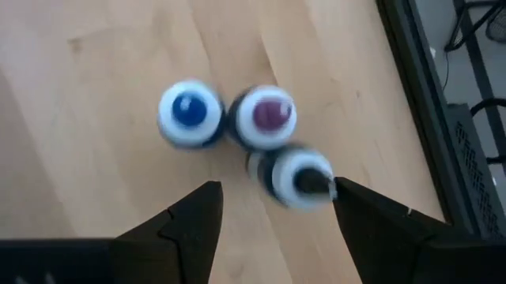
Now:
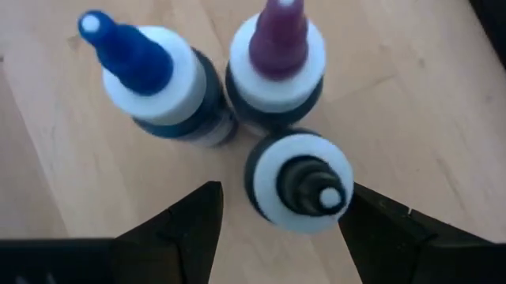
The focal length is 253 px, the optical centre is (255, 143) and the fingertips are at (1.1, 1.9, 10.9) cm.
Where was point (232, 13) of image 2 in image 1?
[220, 34]
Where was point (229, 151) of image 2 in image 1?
[211, 152]
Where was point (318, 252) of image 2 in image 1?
[276, 230]
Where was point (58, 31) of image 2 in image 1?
[60, 32]
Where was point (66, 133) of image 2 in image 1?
[64, 127]
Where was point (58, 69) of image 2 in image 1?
[58, 67]
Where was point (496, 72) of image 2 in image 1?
[403, 105]
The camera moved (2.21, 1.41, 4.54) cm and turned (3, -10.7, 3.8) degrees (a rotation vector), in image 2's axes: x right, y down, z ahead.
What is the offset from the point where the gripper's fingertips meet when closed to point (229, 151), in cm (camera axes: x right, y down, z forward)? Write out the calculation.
In image 1: (211, 152)
Lens distortion: small
Corrected for the turn = (211, 152) rotated by (-3, 10.7, -3.8) degrees = (260, 166)
Shift in x = 260 - 229 = 31 px
Pixels from centre = 260 - 255 = 5 px
Depth = (focal length × move right - pixels from centre × move ahead) / shift = (253 × 2.21 - 5 × 4.54) / 31 = (559.13 - 22.7) / 31 = 536.43 / 31 = 17.3 cm
Right of the camera = (x - centre x) × depth / focal length = (229 - 255) × 17.3 / 253 = -1.8 cm
Down from the camera = (y - centre y) × depth / focal length = (151 - 143) × 17.3 / 253 = 0.5 cm
From the fingertips = (right, down, depth) - fingertips = (-1.8, 0.5, 17.3) - (1.1, 1.9, 10.9) = (-2.9, -1.4, 6.4) cm
Is that point where the fingertips would close? no
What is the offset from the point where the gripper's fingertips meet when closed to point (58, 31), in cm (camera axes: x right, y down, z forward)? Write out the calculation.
In image 1: (60, 32)
Lens distortion: small
Corrected for the turn = (60, 32) rotated by (-3, 10.7, -3.8) degrees = (124, 69)
Shift in x = 124 - 58 = 66 px
Pixels from centre = 124 - 255 = -131 px
Depth = (focal length × move right - pixels from centre × move ahead) / shift = (253 × 2.21 - (-131) × 4.54) / 66 = (559.13 - (-594.74)) / 66 = 1153.87 / 66 = 17.5 cm
Right of the camera ≈ -13.9 cm
Down from the camera ≈ -7.8 cm
From the fingertips = (right, down, depth) - fingertips = (-13.9, -7.8, 17.5) - (1.1, 1.9, 10.9) = (-15.0, -9.7, 6.6) cm
Is that point where the fingertips would close? no
